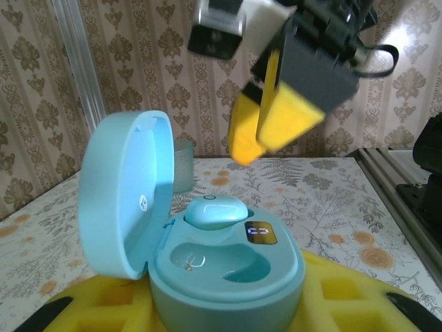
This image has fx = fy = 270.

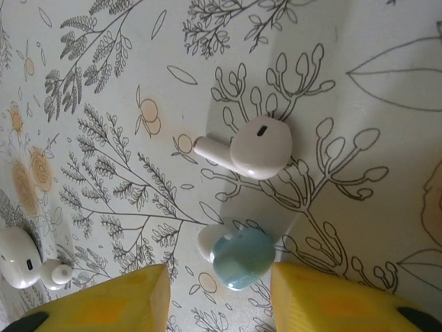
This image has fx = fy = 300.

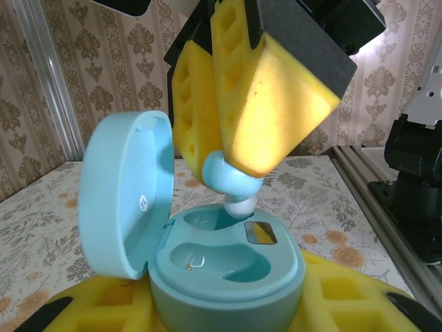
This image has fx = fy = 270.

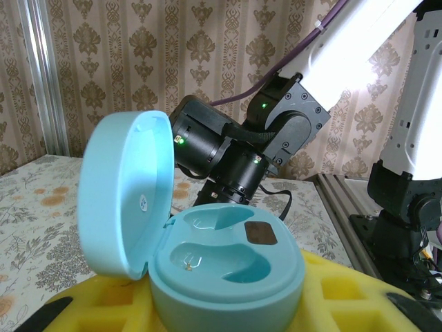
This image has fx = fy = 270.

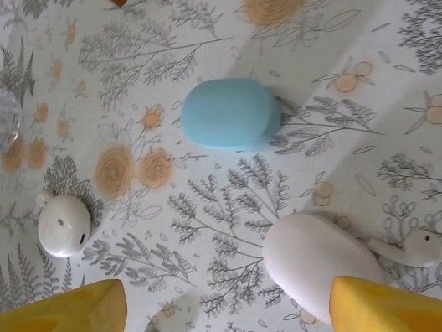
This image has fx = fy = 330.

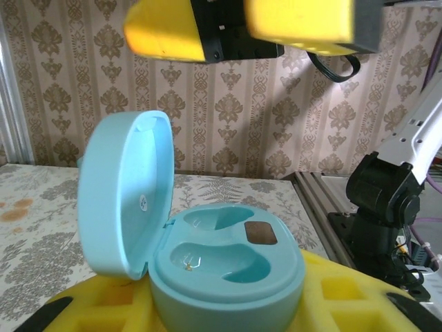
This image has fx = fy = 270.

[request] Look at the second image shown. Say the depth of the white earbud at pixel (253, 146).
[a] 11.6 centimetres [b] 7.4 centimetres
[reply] b
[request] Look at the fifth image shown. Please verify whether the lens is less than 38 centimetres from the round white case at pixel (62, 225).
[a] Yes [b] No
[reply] a
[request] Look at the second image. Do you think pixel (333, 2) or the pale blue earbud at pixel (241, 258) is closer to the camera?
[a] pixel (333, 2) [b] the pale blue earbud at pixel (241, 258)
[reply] a
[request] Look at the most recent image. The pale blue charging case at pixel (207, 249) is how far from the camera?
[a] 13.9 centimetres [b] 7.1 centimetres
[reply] b
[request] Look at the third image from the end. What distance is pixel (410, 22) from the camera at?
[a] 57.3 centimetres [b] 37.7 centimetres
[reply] a
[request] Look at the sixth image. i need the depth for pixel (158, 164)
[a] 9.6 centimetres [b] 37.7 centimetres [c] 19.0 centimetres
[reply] a
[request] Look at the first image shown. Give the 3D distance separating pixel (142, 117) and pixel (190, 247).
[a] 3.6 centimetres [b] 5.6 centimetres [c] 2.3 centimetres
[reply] a
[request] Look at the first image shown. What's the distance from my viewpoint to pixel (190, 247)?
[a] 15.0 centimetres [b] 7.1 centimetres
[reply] b
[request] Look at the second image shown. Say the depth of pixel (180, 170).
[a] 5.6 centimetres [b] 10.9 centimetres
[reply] b
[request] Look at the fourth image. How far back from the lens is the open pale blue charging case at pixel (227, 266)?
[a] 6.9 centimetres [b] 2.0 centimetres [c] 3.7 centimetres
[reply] a
